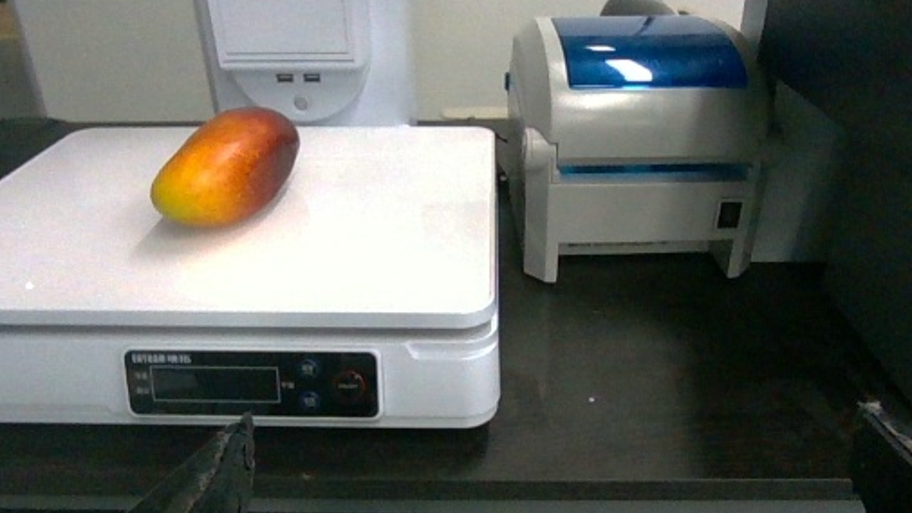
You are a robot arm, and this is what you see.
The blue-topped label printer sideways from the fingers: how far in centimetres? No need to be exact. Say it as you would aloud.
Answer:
Right nine centimetres.
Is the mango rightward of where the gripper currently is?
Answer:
No.
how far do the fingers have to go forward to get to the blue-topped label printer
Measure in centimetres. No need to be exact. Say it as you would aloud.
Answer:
Forty centimetres.
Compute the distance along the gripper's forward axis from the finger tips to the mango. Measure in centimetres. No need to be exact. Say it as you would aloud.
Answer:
Thirty-two centimetres.
